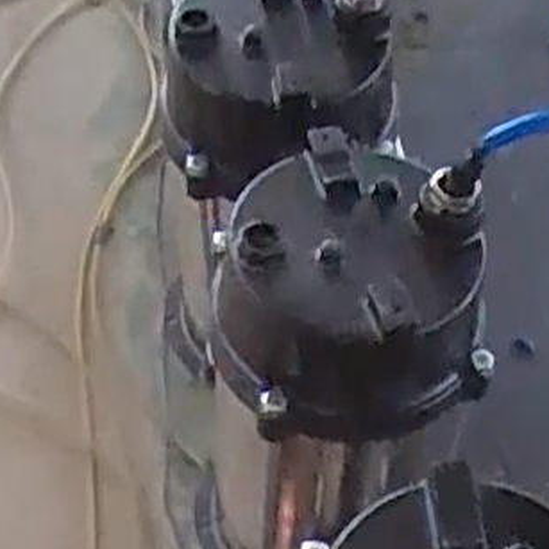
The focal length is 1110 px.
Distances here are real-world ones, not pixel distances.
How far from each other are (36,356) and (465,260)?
1.192m

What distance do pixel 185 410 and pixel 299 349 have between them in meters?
1.029

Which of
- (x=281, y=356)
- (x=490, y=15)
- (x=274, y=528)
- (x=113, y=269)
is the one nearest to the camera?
(x=281, y=356)

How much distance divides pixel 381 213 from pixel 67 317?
1128 millimetres

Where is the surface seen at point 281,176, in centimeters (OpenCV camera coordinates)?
(0.3, -4.4, 49.3)

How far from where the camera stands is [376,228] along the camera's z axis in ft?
1.559

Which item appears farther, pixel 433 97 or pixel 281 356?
pixel 433 97

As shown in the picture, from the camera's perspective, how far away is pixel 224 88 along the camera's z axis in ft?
1.741

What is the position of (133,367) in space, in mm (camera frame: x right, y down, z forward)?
(-189, 125, 1499)

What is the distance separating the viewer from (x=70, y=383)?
156.0cm

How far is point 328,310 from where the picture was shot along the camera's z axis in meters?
0.453

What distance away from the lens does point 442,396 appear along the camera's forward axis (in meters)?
0.476

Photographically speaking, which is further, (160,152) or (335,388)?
(160,152)

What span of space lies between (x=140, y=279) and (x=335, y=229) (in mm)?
1054

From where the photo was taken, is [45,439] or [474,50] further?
[45,439]

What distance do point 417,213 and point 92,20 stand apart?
5.231 feet

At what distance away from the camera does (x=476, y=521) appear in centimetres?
38.3

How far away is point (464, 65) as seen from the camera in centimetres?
94.7

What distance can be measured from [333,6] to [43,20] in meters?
1.609

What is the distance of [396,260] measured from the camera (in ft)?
1.534

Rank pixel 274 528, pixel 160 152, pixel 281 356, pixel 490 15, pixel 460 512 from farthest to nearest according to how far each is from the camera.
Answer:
1. pixel 160 152
2. pixel 490 15
3. pixel 274 528
4. pixel 281 356
5. pixel 460 512

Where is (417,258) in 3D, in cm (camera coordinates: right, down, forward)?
(6.1, -0.7, 47.1)

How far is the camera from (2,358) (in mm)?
1604
